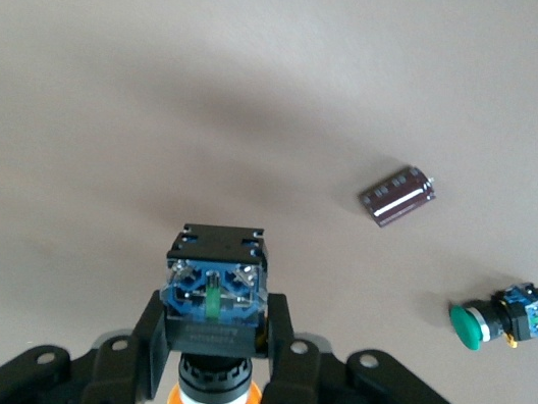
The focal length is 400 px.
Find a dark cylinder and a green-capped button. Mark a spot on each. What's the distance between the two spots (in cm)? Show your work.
Dark cylinder: pixel (397, 196), depth ≈ 31.3 cm
Green-capped button: pixel (475, 327), depth ≈ 33.9 cm
Gap in the image plane ≈ 14.0 cm
Depth gap = 33.9 − 31.3 = 2.6 cm
Distance = √(gap in the image plane² + depth gap²) = √(14.0² + 2.6²) = 14.2 cm
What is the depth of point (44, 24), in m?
0.312
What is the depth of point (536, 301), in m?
0.334
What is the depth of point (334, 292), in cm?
36.4
